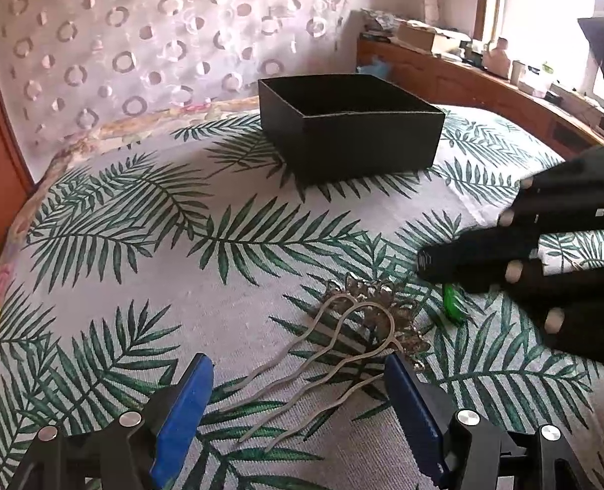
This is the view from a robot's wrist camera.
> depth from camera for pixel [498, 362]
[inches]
Roughly 5.1 inches
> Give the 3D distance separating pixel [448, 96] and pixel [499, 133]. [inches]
Roughly 53.1 inches
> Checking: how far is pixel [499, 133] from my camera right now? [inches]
Roughly 14.4 inches
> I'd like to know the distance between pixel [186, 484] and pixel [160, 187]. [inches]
Roughly 8.6 inches
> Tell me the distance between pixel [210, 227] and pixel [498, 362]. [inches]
Roughly 7.6 inches
